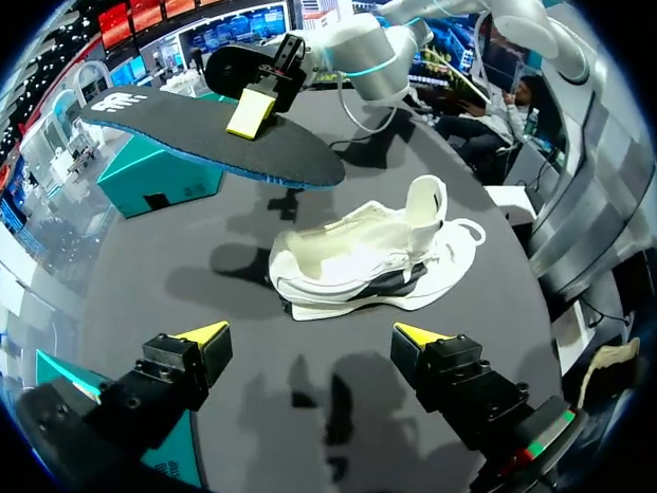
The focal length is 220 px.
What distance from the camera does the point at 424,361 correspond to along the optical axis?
7.3cm

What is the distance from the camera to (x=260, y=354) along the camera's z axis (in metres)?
0.255

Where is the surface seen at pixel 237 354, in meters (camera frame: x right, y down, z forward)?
(-0.119, 0.143, 0.253)

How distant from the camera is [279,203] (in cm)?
40.1

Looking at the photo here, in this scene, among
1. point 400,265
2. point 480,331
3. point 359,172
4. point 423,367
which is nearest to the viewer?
point 423,367

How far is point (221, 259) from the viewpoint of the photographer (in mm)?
335

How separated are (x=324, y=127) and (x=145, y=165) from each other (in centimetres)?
47.1

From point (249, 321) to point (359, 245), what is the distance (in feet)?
0.585

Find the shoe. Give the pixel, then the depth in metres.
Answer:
(361, 259), 0.270 metres

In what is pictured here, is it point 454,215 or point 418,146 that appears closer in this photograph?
point 454,215

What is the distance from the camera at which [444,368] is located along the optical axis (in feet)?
0.202

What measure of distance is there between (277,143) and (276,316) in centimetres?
22.0

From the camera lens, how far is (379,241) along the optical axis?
274 millimetres

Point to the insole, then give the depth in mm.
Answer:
(212, 130), 123 mm

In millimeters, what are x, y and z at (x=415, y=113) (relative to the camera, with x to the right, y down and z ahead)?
(312, -472, 654)

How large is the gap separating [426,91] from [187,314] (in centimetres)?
402.9

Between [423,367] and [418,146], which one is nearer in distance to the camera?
[423,367]

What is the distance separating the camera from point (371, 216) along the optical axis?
24.2 cm

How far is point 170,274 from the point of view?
1.046ft
